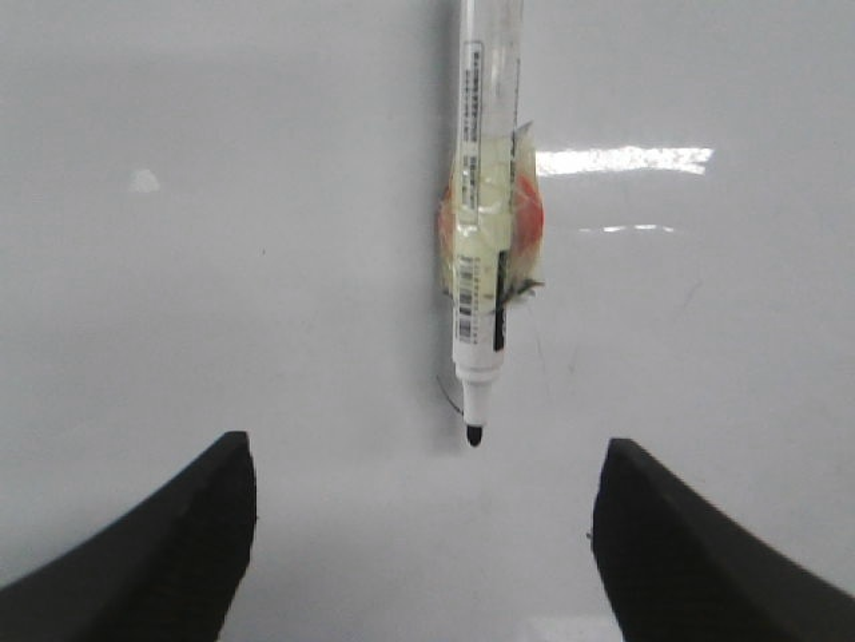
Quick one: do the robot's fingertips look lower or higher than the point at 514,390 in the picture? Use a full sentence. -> The robot's fingertips are lower in the picture.
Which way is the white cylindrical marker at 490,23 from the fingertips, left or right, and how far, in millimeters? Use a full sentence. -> To line the gripper up with the white cylindrical marker at 490,23, it needs to move 17 millimeters to the right.
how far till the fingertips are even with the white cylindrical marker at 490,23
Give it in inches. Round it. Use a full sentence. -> In the pointing direction, the distance still to close between the jaws and the white cylindrical marker at 490,23 is 3 inches.
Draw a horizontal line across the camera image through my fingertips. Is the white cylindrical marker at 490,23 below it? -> No.
